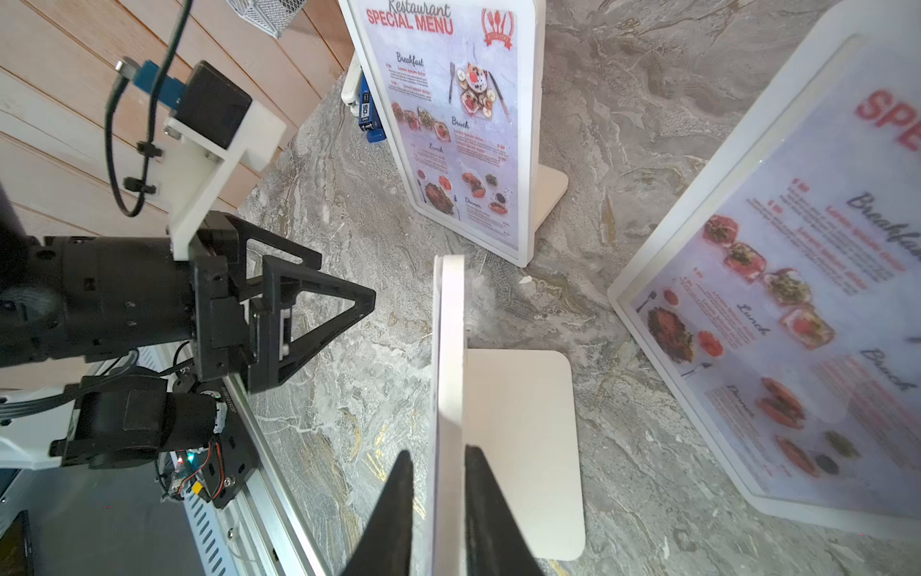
<question>how far left right up down to get on the Special Menu sheet @ (778, 310)
A) left 0.164 m, up 0.007 m
B) right 0.164 m, up 0.007 m</question>
<answer>B</answer>
<question>How far ahead of the fingertips, along the approach axis, is the Special Menu sheet @ (778, 310)?
A) 0.276 m
B) 0.074 m
C) 0.143 m</question>
<answer>B</answer>
